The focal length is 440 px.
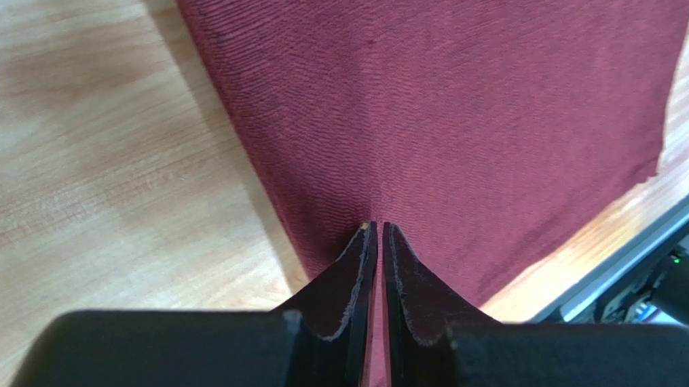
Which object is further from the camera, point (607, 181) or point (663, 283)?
point (663, 283)

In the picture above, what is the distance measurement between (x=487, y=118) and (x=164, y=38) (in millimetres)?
127

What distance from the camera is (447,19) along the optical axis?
14.6cm

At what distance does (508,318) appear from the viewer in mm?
301

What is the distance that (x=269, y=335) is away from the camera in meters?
0.033

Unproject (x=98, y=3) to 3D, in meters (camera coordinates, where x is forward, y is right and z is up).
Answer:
(0.099, -0.054, 0.042)

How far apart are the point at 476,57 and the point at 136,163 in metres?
0.120

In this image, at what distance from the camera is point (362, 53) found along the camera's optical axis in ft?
0.443

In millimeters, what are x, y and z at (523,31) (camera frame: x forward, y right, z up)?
(167, 71, 65)

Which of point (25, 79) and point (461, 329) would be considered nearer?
point (461, 329)

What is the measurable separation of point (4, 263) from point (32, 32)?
0.193 feet

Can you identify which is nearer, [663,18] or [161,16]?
[161,16]

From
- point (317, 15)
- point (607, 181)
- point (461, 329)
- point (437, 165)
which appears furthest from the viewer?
point (607, 181)

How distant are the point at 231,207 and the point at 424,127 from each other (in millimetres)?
75

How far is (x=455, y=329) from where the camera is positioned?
1.33 inches

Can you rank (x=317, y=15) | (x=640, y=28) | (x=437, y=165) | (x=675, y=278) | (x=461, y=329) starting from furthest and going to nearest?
1. (x=675, y=278)
2. (x=640, y=28)
3. (x=437, y=165)
4. (x=317, y=15)
5. (x=461, y=329)

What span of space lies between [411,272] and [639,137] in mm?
250

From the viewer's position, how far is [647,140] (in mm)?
278

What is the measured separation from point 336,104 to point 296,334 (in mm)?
111

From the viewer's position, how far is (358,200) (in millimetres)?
164

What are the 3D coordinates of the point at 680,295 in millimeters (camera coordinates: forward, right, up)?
(391, 318, -97)

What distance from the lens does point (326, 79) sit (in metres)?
0.133

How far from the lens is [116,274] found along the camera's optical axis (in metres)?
0.134
